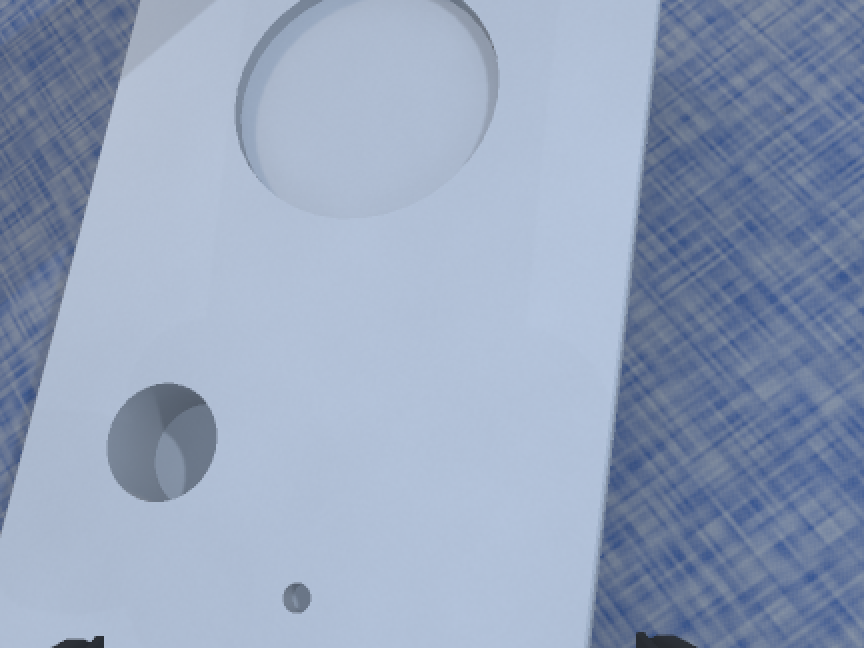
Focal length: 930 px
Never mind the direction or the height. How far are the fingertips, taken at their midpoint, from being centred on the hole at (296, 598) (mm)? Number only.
19

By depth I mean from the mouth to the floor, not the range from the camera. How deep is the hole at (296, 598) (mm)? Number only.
5

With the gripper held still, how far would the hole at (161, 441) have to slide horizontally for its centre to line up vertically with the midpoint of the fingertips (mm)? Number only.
56

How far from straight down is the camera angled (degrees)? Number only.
19

